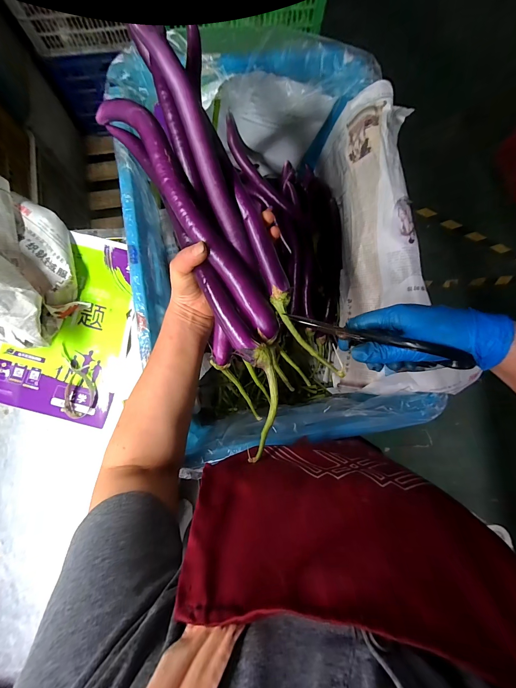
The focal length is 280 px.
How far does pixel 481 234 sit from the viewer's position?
4.612 ft

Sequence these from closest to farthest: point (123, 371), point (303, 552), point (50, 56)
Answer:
point (303, 552) → point (123, 371) → point (50, 56)

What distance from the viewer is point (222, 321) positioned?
0.972 ft

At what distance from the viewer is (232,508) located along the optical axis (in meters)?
0.21

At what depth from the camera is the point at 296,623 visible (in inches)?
6.13

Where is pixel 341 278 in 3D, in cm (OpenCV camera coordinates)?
(19.1, -15.0, 63.2)

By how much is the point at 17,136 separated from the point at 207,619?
124.7 centimetres

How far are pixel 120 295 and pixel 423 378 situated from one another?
19.05 inches

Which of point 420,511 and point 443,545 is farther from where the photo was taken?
point 420,511

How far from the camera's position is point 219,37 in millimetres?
421

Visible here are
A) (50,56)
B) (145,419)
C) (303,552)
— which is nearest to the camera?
(303,552)

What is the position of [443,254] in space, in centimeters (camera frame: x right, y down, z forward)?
(92.3, -44.6, 137.7)

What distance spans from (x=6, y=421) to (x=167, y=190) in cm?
45.9

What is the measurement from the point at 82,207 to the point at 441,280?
1654 millimetres

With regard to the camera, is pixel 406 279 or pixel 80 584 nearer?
pixel 80 584

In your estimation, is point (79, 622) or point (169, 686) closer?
point (169, 686)

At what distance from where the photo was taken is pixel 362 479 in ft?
0.78

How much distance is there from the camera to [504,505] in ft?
4.00

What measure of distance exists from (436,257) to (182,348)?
1.51 m

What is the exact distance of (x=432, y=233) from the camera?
4.668 feet

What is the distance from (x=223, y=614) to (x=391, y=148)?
1.893ft

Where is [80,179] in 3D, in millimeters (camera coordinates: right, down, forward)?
(-756, -703, 1178)

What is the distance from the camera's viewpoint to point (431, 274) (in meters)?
1.38
